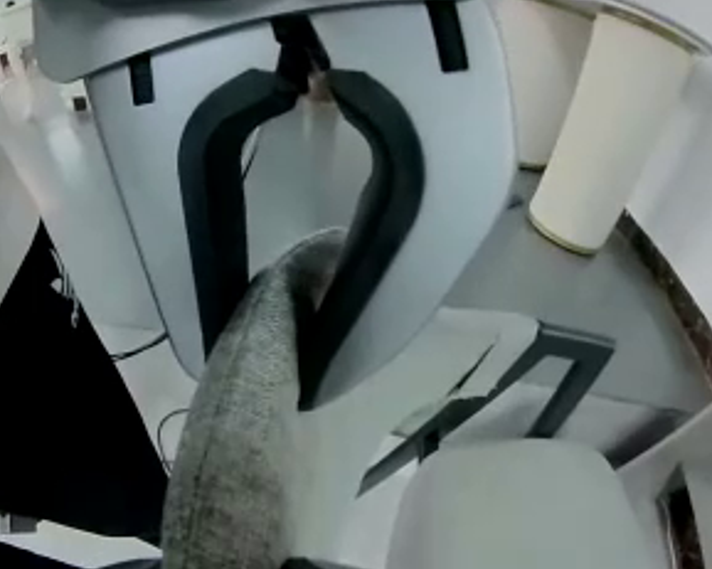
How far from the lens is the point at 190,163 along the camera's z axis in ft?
0.282

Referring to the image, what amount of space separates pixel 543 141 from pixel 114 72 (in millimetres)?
2011

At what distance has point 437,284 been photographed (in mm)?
96

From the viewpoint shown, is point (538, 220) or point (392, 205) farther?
point (538, 220)

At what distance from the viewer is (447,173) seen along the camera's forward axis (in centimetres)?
8.5

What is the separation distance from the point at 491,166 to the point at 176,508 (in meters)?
0.107

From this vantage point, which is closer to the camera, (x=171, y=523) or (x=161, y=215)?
(x=171, y=523)

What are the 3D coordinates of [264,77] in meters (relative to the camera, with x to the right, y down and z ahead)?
(-0.017, -0.046, 0.079)

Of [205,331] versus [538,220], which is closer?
[205,331]

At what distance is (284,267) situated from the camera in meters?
0.120

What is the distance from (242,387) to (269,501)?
0.102ft

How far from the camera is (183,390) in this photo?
0.900 meters

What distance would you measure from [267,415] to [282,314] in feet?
0.094

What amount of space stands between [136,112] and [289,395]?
8.5 centimetres

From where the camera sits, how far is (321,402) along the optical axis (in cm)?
11.0

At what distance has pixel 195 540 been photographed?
67mm

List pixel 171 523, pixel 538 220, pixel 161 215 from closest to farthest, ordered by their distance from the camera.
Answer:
1. pixel 171 523
2. pixel 161 215
3. pixel 538 220

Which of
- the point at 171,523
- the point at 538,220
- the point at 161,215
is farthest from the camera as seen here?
the point at 538,220

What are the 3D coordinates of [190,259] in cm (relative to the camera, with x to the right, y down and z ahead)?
(-4.3, -0.8, 9.3)

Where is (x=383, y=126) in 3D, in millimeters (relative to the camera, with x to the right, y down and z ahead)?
(7, -35, 85)

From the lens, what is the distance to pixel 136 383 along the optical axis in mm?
895

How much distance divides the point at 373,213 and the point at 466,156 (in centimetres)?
2.7

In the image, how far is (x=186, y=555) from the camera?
64mm
